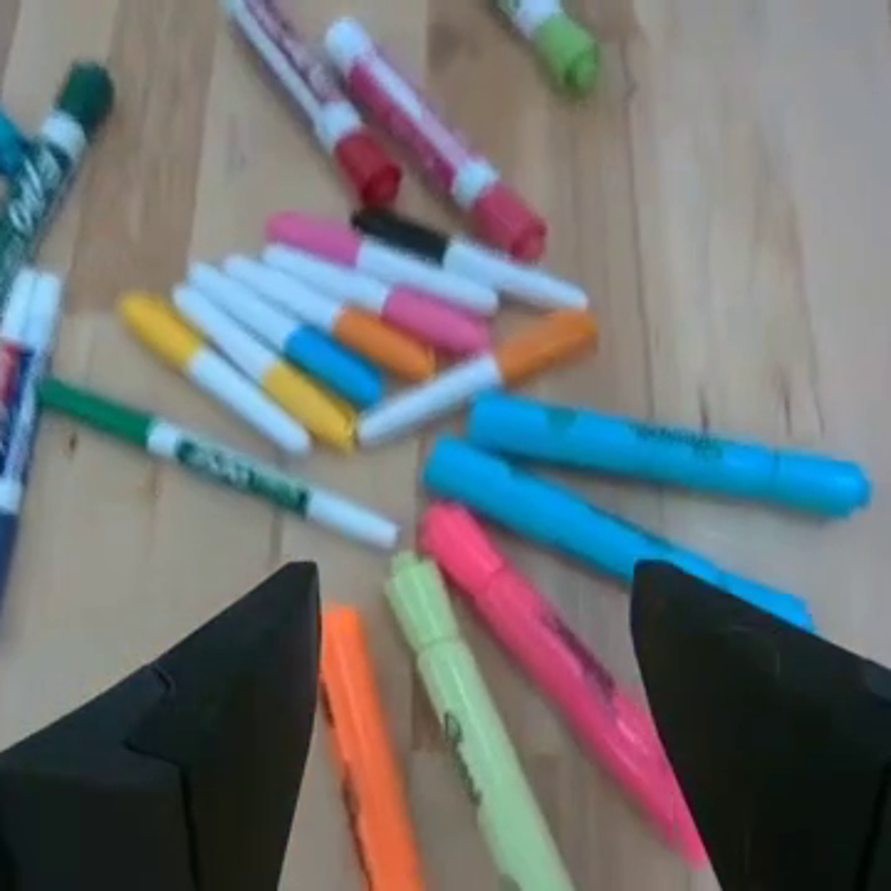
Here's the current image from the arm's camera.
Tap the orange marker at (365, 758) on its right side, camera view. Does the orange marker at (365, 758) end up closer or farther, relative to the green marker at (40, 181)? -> closer
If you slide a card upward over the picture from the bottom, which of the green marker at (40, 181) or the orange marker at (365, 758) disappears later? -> the green marker
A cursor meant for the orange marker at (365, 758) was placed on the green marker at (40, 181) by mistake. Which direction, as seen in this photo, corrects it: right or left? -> right
